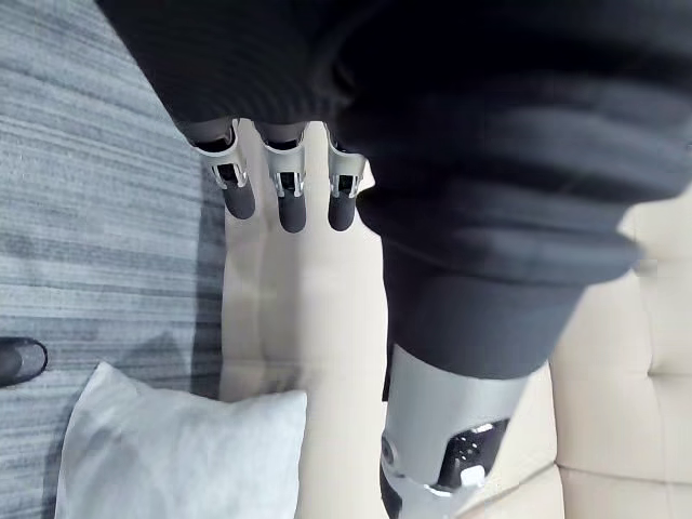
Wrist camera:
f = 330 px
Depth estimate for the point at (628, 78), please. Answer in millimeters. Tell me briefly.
The camera depth at the point at (628, 78) is 45 mm.

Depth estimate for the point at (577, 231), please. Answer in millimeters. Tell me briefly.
The camera depth at the point at (577, 231) is 60 mm.

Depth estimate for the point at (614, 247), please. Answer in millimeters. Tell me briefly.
The camera depth at the point at (614, 247) is 62 mm.

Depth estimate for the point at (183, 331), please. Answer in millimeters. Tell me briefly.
The camera depth at the point at (183, 331) is 579 mm.

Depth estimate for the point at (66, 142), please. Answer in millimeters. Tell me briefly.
The camera depth at the point at (66, 142) is 523 mm.

